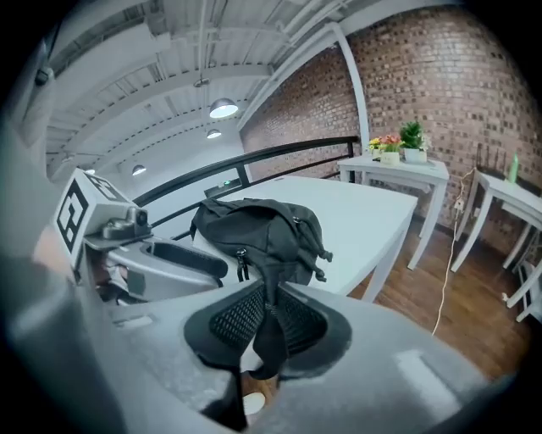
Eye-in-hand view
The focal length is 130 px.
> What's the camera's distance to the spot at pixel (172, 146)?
4.22 m
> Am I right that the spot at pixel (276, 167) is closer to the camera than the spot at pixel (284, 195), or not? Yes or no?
no
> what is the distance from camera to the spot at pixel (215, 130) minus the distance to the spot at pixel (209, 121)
-0.67 m
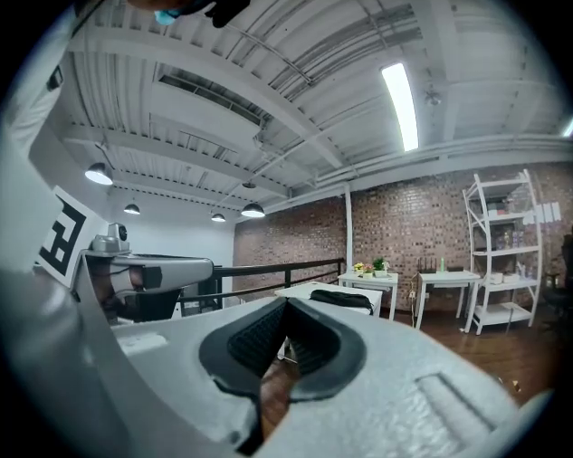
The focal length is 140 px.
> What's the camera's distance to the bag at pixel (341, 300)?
0.86 m
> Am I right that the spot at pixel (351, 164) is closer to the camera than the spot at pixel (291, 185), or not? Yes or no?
yes
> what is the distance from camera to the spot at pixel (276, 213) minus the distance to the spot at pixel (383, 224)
2.29 m
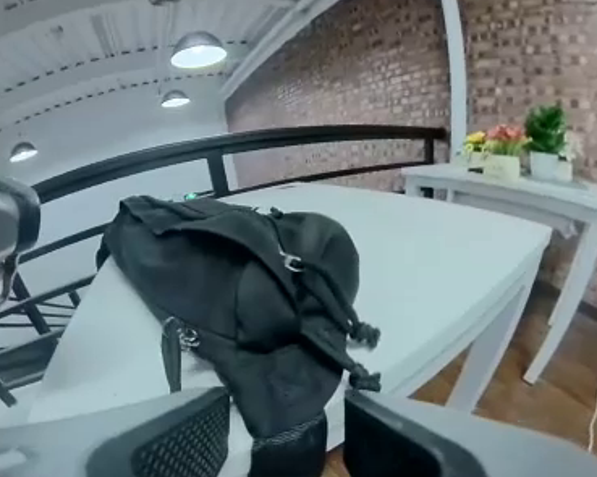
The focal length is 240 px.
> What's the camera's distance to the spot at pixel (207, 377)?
0.12 m
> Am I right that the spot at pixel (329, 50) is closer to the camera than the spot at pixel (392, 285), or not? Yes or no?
no
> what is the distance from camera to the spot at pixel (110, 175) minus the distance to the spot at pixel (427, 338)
0.62 m
